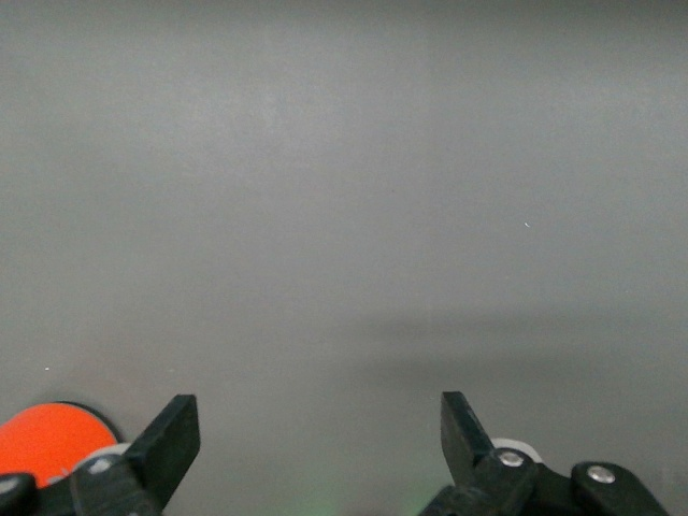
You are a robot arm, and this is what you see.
Query: How far does the camera sit from pixel [41, 186]? Give it in centimeters. Digits only.
Result: 56.9
Query: Find the distance between pixel [340, 261] and the camera. Give it in centimeters. Digits only.
Result: 58.0
Query: depth of pixel [302, 123]
Give it in centimeters. Digits only.
Result: 55.3
Query: How far does pixel [369, 328] lie from the point of view of this shot? Give it in centimeters. Digits only.
Result: 59.3
Query: I want to know how far pixel [340, 261] is from pixel [199, 198]. Give it in centimeters. Digits only.
Result: 21.2
Query: If you measured straight from pixel [255, 469] to pixel [41, 186] with a ruler, what would you get? Give it in centimeters. Digits only.
Result: 50.8
Query: Could you estimate how far pixel [255, 469] is from the camera? Give it in centimeters. Digits only.
Result: 62.8
